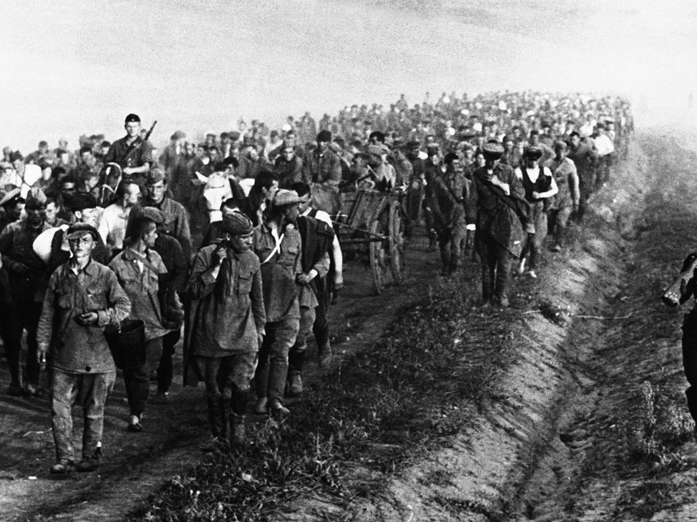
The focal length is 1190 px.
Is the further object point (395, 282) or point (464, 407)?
point (395, 282)

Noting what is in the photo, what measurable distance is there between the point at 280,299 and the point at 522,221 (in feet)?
15.6

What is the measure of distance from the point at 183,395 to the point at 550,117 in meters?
21.3

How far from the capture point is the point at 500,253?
540 inches

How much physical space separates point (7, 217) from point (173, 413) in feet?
7.83

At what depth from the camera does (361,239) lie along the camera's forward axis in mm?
15203

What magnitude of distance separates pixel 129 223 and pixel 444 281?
271 inches

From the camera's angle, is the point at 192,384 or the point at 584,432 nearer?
the point at 192,384

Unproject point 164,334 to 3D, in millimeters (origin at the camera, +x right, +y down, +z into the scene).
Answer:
(-1532, 616, 9973)

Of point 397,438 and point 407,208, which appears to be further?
point 407,208

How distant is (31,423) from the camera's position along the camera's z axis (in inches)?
388

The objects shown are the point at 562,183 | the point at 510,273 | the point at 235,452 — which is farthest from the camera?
the point at 562,183

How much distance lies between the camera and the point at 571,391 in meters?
12.4

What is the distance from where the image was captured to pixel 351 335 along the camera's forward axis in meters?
13.4

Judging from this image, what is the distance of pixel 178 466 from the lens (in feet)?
28.2

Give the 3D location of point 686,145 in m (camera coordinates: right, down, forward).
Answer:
(11.93, -4.09, 41.81)

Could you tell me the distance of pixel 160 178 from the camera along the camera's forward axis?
1058cm

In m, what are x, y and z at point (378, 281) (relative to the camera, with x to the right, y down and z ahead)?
(0.39, 0.27, 15.60)

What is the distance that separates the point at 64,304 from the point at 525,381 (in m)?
5.39

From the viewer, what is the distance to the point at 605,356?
548 inches

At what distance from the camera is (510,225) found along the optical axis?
1349cm

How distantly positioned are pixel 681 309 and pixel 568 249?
12.6ft

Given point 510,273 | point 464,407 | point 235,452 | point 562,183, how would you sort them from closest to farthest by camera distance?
1. point 235,452
2. point 464,407
3. point 510,273
4. point 562,183
